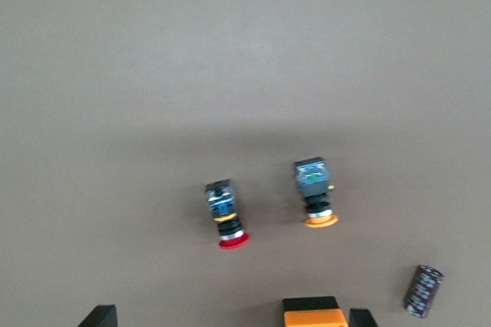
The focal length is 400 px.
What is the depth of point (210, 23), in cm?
44.1
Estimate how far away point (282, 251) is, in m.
0.51
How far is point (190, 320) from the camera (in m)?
0.52
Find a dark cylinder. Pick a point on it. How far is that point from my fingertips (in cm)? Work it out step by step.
Where the fingertips would meet: pixel (236, 318), depth ≈ 16.4 cm
Dark cylinder: pixel (423, 290), depth ≈ 50.1 cm
Forward = object depth − fingertip depth = 50.1 − 16.4 = 33.7 cm
Right of the fingertips ≈ 21.5 cm
Down from the fingertips ≈ 8.9 cm
Total distance = √(forward² + right² + down²) = √(33.7² + 21.5² + 8.9²) = 41.0 cm
